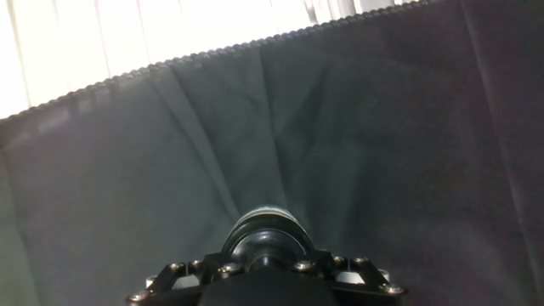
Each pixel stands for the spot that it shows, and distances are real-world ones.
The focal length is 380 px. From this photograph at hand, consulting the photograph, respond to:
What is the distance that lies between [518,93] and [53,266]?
1.501 ft

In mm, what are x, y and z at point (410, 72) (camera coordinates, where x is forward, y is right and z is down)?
(367, 129, -74)

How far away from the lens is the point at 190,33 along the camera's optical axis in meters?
0.365

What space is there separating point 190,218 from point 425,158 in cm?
22.5

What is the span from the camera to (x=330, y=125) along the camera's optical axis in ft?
1.185

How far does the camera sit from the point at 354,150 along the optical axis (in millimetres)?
360

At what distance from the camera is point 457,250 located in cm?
35.5

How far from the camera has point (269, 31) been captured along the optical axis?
36.8 cm

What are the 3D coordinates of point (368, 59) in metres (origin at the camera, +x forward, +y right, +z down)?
(0.367, 0.089, -0.086)

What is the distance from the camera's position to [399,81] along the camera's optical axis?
1.201 ft

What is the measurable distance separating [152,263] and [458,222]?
0.282 meters

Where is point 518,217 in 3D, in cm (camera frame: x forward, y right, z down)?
(35.9, 22.7, 6.3)

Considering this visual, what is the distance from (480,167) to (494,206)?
0.125ft

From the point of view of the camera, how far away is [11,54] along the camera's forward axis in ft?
1.179

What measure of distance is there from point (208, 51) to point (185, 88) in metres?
0.042

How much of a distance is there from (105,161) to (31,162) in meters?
0.065

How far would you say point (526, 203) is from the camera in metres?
0.360

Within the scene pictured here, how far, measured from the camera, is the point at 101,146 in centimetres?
35.2
